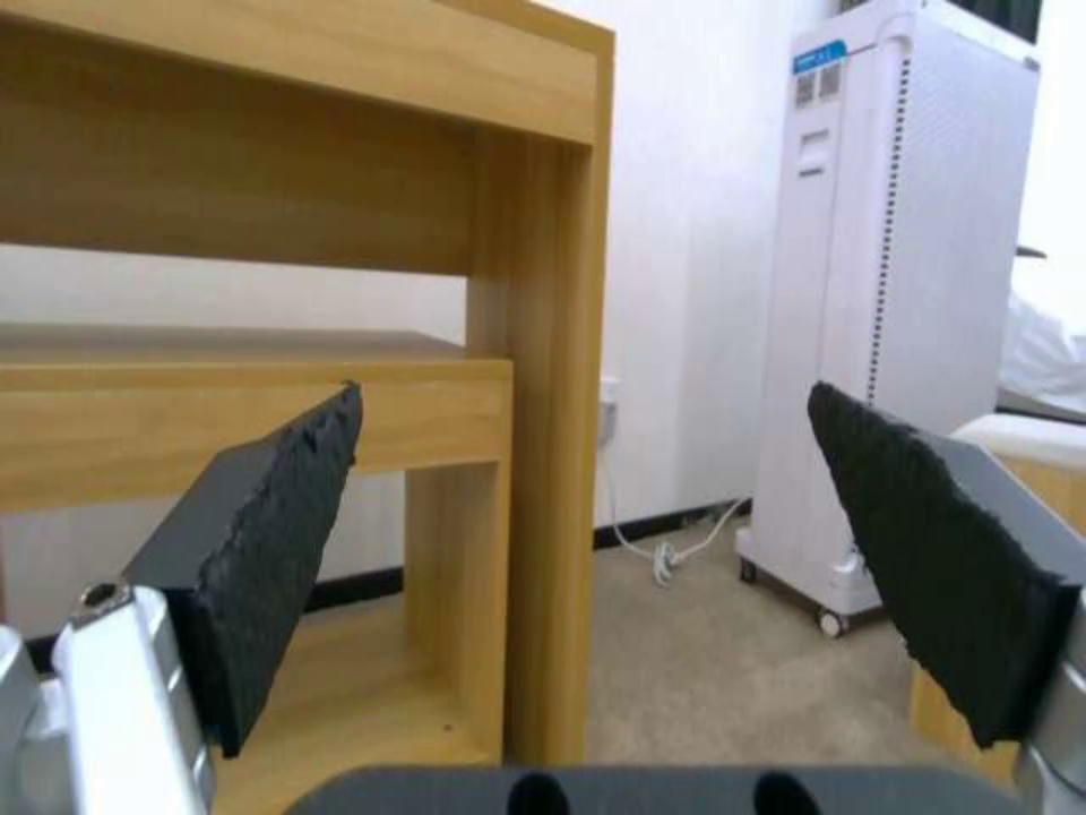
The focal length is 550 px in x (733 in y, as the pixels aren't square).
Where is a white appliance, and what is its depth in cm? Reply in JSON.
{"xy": [906, 283], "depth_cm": 111.9}
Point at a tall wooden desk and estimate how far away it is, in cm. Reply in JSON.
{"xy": [339, 137], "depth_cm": 78.7}
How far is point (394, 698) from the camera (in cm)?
83.3
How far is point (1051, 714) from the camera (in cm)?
7.3
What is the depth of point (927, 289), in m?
1.15
